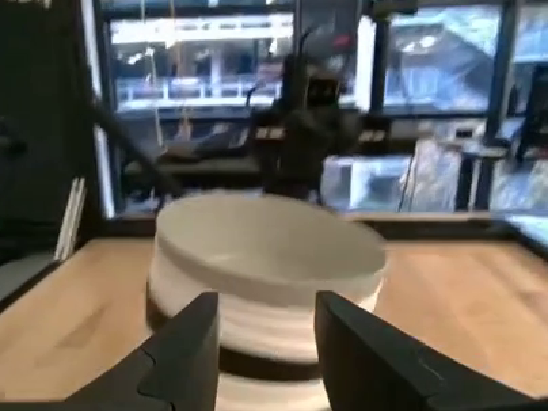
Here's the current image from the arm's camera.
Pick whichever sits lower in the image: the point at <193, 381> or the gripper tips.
The point at <193, 381> is lower in the image.
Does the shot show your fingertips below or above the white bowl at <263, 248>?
The fingertips appear below the white bowl at <263, 248> in the shot.
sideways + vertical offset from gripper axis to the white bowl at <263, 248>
It's 1.9 cm right and 8.7 cm down.
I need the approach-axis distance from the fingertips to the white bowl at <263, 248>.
That'd be 24.6 cm.
